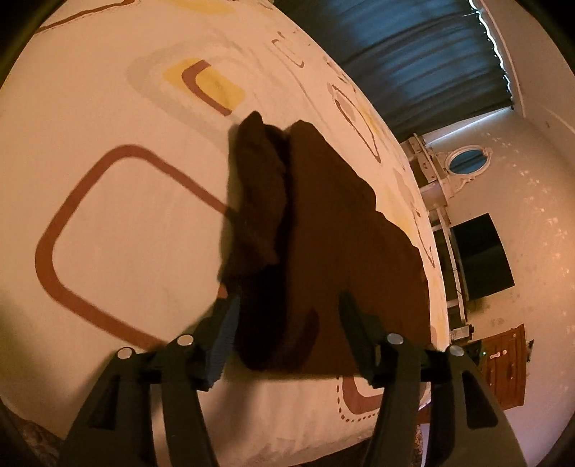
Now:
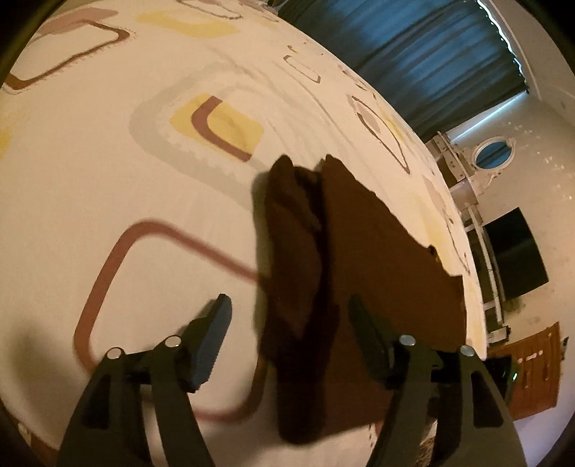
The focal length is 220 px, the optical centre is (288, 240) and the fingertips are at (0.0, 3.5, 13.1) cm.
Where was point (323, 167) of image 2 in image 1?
[294, 127]
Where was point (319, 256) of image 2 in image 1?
[284, 192]
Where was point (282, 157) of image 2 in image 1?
[254, 113]
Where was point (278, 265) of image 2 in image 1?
[248, 200]
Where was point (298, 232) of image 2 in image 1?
[264, 172]
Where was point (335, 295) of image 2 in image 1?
[298, 227]
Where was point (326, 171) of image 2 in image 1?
[296, 130]
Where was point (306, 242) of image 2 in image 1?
[272, 181]
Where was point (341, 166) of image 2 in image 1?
[312, 128]
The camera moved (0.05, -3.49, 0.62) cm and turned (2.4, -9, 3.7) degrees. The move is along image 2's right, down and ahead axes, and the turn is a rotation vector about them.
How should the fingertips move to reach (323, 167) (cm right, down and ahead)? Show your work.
In image 1: (294, 127)
Lens distortion: too large to triangulate
Estimated depth ≈ 20.7 cm
Right of the camera ≈ 3.4 cm
Down from the camera ≈ -7.2 cm
From the fingertips = (right, down, depth) - fingertips = (3.4, -7.2, 20.7) - (0.0, 3.5, 13.1) = (3.4, -10.7, 7.6) cm
Would the fingertips close on that exact spot? no
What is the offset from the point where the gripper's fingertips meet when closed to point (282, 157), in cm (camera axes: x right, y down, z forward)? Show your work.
In image 1: (254, 113)
Lens distortion: too large to triangulate
Estimated depth ≈ 17.5 cm
Right of the camera ≈ -0.5 cm
Down from the camera ≈ -6.9 cm
From the fingertips = (right, down, depth) - fingertips = (-0.5, -6.9, 17.5) - (0.0, 3.5, 13.1) = (-0.5, -10.4, 4.4) cm
Would the fingertips close on that exact spot? no
